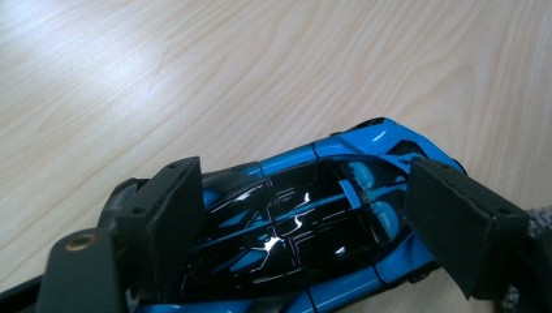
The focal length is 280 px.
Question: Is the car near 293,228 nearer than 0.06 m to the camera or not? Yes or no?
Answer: No

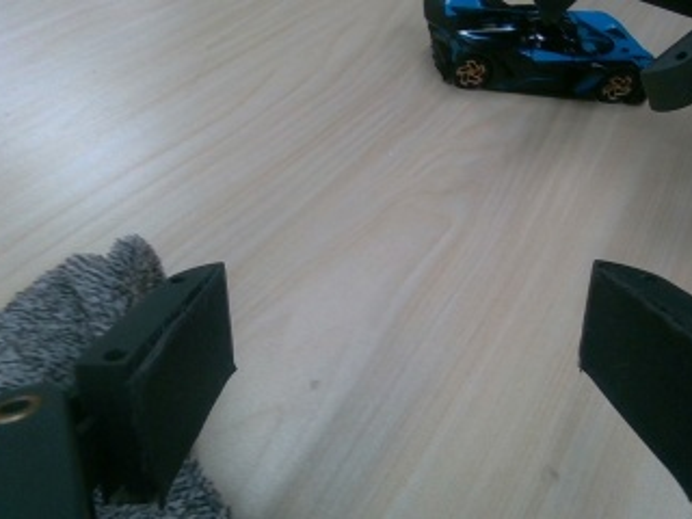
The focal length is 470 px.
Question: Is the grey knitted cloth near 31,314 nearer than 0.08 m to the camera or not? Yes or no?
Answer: No

